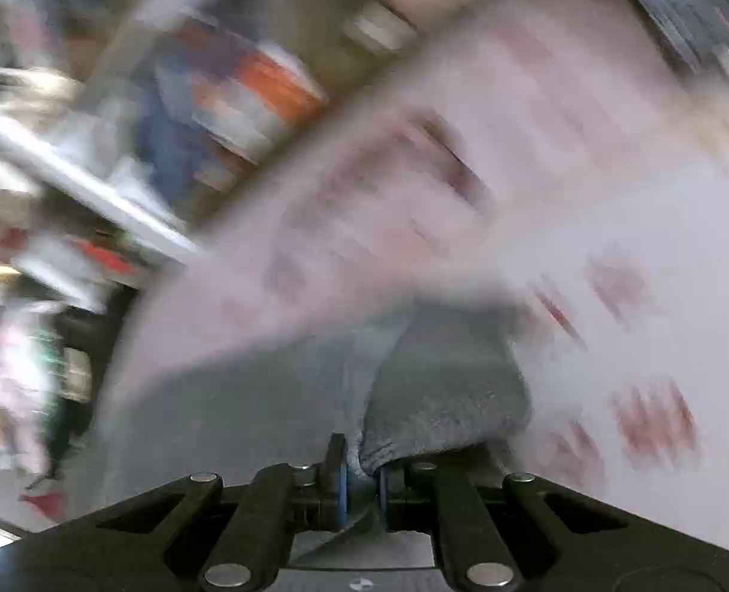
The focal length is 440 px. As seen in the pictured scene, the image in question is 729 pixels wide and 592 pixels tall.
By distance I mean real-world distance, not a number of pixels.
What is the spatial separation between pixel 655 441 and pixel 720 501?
3.6 centimetres

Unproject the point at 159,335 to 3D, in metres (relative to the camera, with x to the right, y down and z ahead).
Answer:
(-0.313, 0.055, 0.633)

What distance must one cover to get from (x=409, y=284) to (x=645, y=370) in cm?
15.8

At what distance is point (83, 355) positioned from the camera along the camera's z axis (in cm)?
76.2

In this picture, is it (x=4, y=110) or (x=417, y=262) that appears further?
(x=4, y=110)

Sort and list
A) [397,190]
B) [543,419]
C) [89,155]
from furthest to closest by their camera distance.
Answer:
[89,155]
[397,190]
[543,419]

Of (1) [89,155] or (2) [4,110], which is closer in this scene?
(2) [4,110]

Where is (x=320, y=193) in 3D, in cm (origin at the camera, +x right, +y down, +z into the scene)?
(-4.5, -10.8, 46.2)

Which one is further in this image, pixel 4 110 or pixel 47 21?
pixel 4 110

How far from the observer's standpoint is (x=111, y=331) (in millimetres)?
794

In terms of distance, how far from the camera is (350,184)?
16.66 inches

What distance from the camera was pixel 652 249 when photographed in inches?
6.80

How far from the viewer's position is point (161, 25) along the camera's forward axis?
0.416 meters

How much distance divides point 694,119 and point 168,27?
20.58 inches

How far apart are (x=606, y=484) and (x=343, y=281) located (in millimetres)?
241

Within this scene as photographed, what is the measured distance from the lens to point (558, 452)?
6.22 inches

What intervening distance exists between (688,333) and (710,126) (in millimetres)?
126

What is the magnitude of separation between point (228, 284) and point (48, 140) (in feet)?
1.439

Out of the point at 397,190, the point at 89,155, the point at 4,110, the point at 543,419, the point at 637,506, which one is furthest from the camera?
the point at 89,155

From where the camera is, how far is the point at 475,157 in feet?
0.998

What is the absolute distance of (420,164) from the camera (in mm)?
353

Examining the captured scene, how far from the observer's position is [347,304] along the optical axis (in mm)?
316

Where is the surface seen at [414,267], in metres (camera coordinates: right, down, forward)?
(0.032, -0.019, 0.287)
